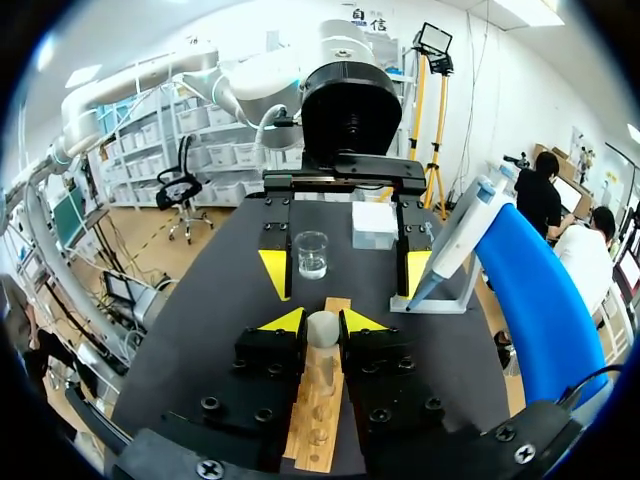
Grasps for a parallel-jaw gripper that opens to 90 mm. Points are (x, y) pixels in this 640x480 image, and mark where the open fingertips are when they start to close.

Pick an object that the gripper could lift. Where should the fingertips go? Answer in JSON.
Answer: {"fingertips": [[291, 253], [333, 251]]}

